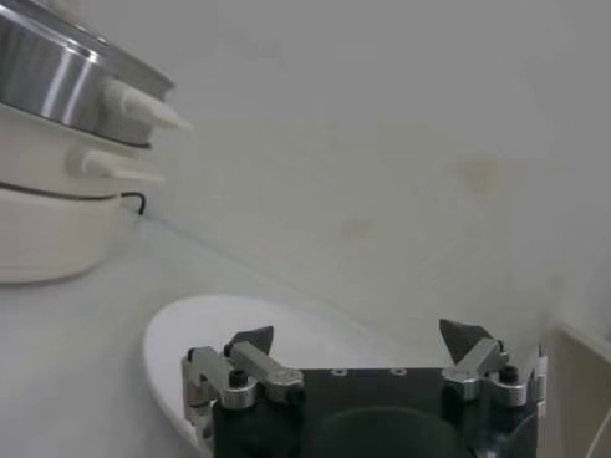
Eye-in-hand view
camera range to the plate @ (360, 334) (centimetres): 64.8
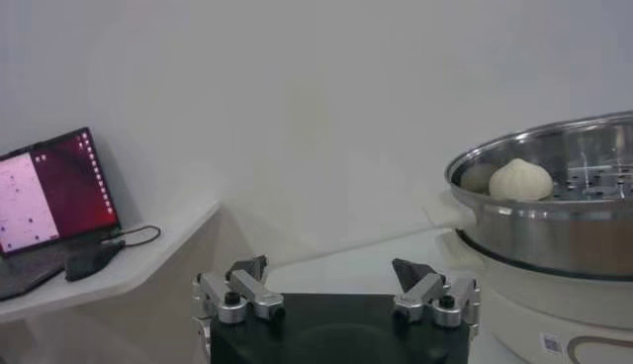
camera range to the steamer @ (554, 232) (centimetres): 28.3
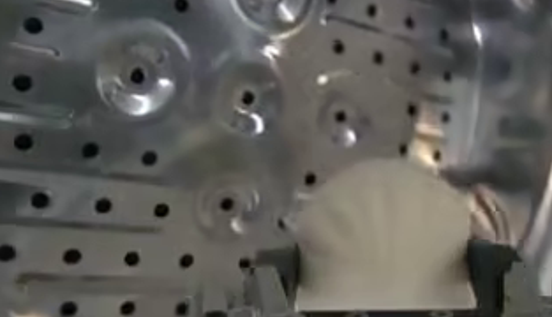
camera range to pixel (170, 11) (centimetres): 25.8
